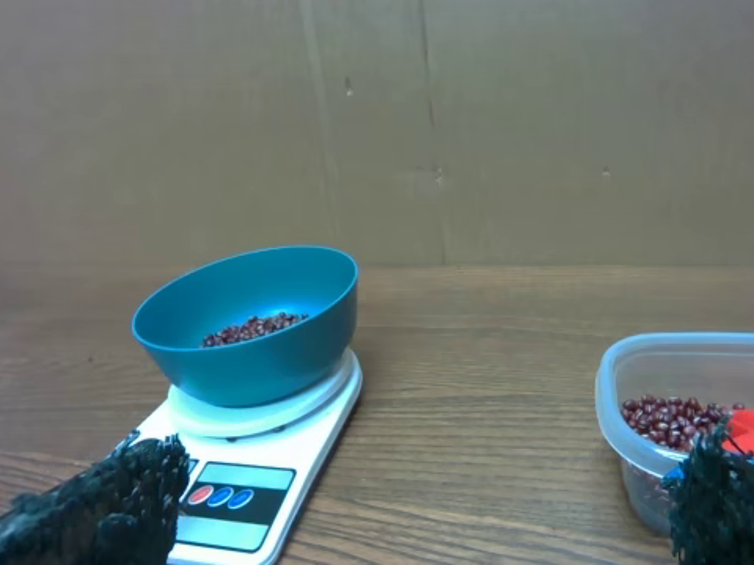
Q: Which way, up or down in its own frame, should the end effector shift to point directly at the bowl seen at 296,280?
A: You'd move down.
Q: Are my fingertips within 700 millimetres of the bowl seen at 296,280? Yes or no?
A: yes
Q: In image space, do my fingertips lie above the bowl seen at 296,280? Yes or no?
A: No.
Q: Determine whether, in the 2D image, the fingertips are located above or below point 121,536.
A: The fingertips appear above point 121,536 in the 2D image.
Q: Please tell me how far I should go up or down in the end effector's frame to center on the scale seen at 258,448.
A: Go 175 millimetres down.
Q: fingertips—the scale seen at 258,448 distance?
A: That's about 288 millimetres.
